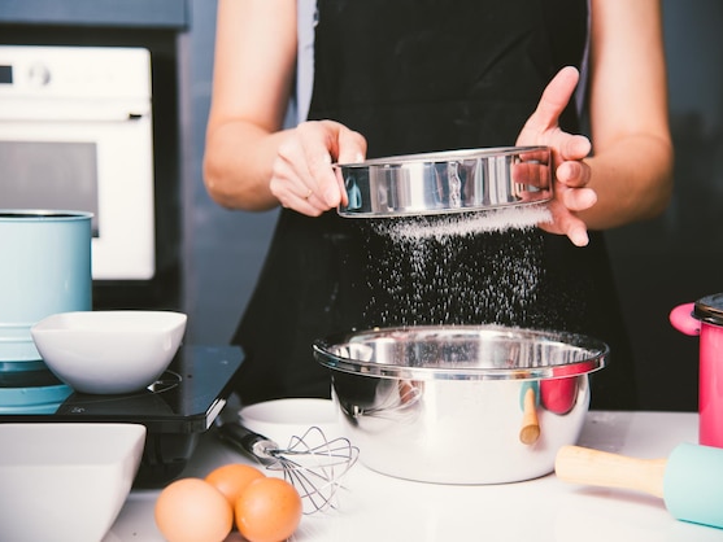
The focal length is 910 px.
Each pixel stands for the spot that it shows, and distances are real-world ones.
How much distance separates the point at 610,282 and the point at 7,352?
95 centimetres

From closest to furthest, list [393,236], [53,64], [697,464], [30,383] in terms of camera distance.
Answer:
[697,464] → [30,383] → [393,236] → [53,64]

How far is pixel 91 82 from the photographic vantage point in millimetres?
2119

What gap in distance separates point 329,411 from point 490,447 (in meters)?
0.28

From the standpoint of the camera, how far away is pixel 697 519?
73cm

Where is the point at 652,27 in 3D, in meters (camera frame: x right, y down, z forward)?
(0.45, -0.38, 1.41)

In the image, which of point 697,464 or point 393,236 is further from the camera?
point 393,236

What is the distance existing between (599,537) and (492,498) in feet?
0.36

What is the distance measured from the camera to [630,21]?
1405 millimetres

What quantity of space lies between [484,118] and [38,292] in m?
0.79

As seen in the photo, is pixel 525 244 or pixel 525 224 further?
pixel 525 244

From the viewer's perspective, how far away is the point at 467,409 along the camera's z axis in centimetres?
78

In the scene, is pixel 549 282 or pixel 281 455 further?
pixel 549 282

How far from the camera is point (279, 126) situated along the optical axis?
1499mm

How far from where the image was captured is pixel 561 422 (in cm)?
82

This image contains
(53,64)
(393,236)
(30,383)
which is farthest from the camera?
(53,64)

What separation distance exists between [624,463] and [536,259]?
0.71 meters

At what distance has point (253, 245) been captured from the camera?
231 cm

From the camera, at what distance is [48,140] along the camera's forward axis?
2.12 metres

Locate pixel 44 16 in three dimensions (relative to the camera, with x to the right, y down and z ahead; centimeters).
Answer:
(-75, -61, 215)

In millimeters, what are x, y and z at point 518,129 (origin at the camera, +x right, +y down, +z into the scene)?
(252, -228, 1458)

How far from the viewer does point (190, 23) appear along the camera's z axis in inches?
86.5

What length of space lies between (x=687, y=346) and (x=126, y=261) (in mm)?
1399
